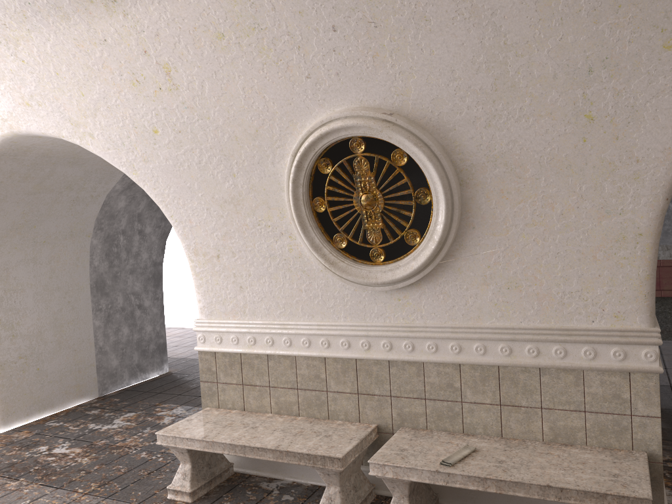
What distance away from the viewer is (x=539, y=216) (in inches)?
137

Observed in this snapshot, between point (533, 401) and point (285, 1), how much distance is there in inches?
111

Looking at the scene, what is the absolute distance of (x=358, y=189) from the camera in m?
3.86

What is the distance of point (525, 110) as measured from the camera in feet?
10.7

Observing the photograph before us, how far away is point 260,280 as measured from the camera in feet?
14.6

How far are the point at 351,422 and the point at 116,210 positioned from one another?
14.7ft

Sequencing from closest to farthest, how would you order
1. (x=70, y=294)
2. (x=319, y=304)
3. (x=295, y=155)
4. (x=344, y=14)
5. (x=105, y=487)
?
(x=344, y=14)
(x=295, y=155)
(x=319, y=304)
(x=105, y=487)
(x=70, y=294)

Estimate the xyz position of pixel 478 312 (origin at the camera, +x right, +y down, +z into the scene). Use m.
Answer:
(0.92, 0.39, 3.76)

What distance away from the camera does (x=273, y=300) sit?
4.43m

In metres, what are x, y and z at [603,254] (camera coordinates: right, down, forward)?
(1.55, 0.01, 3.38)

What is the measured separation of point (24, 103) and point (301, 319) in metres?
2.74

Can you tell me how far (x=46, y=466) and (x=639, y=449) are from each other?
4647 mm

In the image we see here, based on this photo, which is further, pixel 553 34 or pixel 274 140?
pixel 274 140

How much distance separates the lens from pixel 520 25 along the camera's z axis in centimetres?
301

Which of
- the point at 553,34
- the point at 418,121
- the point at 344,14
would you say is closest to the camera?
the point at 553,34

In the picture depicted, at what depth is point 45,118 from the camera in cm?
458

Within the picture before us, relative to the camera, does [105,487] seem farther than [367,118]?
Yes

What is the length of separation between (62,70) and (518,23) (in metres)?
3.13

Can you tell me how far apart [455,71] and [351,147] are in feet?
2.70

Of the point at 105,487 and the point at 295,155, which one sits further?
the point at 105,487

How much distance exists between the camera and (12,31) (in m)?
4.00

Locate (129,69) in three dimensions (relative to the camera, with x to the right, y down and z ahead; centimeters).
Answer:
(-141, -125, 399)

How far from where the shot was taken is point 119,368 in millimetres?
7490
